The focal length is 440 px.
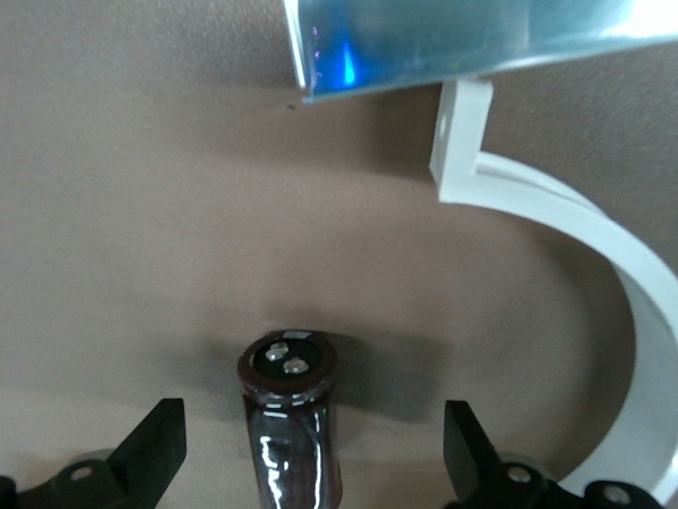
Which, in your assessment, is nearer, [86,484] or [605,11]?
[605,11]

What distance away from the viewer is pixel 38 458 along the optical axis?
0.180 meters

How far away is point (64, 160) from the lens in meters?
0.126

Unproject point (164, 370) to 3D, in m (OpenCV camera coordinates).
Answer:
(-0.062, 0.041, 0.156)

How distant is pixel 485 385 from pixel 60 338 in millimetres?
148

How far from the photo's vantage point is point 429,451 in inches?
6.46

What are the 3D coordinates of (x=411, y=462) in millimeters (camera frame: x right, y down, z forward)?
(28, 80, 167)

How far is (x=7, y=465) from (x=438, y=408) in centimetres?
17.9

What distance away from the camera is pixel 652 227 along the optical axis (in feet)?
0.402

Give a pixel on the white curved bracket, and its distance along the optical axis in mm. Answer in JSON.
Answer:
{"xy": [646, 278], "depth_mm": 103}

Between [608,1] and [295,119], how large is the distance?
0.072 m

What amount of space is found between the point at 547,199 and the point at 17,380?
0.188 meters

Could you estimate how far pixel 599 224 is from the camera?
9.9 centimetres

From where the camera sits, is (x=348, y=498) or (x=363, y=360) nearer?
(x=363, y=360)

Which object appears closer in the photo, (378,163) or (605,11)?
(605,11)

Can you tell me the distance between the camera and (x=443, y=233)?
5.03 inches

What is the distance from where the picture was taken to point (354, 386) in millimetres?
154

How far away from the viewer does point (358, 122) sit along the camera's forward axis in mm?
117
